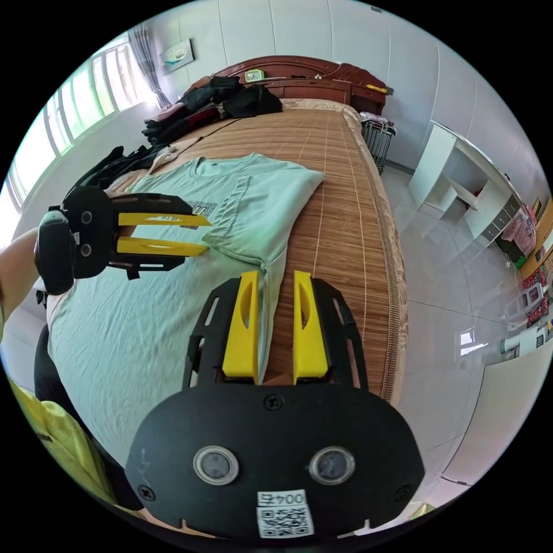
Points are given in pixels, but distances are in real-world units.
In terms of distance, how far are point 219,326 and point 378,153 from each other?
202.7 centimetres

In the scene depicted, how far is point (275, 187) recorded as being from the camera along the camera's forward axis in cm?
27.0

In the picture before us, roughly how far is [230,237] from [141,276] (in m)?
0.17

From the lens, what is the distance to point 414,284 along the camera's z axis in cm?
74.6

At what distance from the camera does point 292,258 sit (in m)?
0.20

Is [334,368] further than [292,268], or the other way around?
[292,268]

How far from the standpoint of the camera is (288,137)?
0.44 meters

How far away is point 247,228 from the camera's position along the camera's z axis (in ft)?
0.74

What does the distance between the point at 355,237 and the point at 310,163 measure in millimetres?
245

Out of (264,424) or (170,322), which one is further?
(170,322)

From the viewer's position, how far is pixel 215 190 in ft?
0.97

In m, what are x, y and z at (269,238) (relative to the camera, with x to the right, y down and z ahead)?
(-0.011, -0.053, 0.197)

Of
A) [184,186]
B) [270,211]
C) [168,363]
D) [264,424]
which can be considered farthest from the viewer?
[184,186]

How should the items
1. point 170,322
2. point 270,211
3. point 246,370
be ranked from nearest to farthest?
1. point 246,370
2. point 170,322
3. point 270,211

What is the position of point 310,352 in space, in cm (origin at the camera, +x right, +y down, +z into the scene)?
(1.4, 3.2, 6.6)

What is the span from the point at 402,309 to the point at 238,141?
0.69 meters

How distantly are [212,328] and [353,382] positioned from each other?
0.229ft

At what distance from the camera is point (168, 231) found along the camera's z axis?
25.5 cm

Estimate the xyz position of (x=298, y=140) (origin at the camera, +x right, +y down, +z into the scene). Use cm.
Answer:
(6.8, -47.6, 42.0)

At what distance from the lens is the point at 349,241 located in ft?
0.69

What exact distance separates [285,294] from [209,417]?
15.2 cm

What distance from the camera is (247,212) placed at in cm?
25.0

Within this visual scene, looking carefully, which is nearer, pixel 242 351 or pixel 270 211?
pixel 242 351
